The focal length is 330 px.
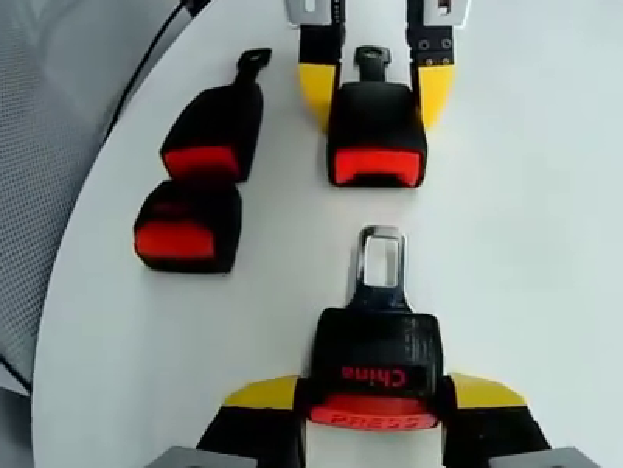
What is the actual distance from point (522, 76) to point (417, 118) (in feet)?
0.571

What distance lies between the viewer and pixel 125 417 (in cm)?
12.7

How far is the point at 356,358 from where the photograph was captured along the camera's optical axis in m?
0.114

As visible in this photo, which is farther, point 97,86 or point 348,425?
point 97,86

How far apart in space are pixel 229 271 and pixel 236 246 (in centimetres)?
1.4

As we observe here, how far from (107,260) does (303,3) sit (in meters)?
0.182

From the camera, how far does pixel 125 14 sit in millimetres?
244

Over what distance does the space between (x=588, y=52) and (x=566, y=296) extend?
15.30 inches

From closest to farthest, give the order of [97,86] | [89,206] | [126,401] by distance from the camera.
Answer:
[126,401], [89,206], [97,86]

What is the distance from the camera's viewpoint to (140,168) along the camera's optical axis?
0.211m

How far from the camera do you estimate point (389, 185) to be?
16.9cm

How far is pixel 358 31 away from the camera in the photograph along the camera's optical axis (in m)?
0.280

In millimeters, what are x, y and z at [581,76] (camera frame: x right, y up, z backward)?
(287, 179, -238)

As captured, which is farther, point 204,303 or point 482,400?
point 204,303

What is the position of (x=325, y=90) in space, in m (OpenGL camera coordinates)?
(0.006, 0.081, -0.174)

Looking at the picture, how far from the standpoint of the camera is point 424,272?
150mm

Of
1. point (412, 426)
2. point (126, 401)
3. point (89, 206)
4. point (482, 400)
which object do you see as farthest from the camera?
point (89, 206)

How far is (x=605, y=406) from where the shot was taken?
97mm

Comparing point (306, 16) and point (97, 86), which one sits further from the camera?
point (97, 86)

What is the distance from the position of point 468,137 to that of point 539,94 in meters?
0.115

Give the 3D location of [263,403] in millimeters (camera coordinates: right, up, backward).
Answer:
(-16, -50, -88)

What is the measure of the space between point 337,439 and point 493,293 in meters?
0.100

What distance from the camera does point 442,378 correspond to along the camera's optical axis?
108mm
